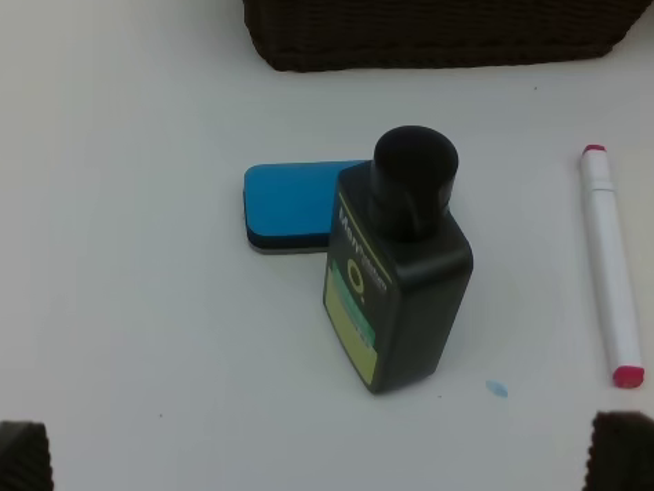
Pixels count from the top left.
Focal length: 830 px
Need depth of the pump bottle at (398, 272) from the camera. approximately 324 mm
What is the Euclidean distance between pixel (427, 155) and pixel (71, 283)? approximately 208 mm
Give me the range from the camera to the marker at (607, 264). approximately 443 mm
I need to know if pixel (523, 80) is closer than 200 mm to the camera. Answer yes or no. no
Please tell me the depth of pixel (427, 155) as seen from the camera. approximately 311 mm
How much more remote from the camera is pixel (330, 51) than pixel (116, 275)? approximately 81 mm
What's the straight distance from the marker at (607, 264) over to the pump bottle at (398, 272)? approximately 167 mm
